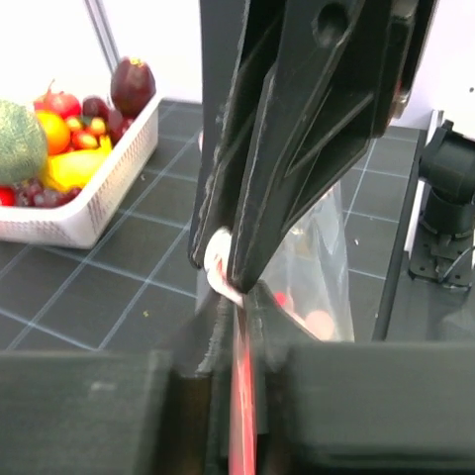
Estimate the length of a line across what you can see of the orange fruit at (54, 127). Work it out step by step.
Actual size ≈ 6.8 cm
Opposite edges: (49, 112), (62, 151)
Size in the image = √((62 − 49)² + (151 − 112)²) = 41 px
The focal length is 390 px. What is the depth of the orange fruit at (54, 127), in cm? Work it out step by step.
Distance = focal length × actual size / size in the image = 390 × 6.8 / 41 = 64.7 cm
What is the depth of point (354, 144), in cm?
14.5
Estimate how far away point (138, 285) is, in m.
0.51
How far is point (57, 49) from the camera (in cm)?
79.4
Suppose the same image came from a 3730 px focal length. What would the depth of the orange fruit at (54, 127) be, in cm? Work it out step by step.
Distance = focal length × actual size / size in the image = 3730 × 6.8 / 41 = 618.6 cm
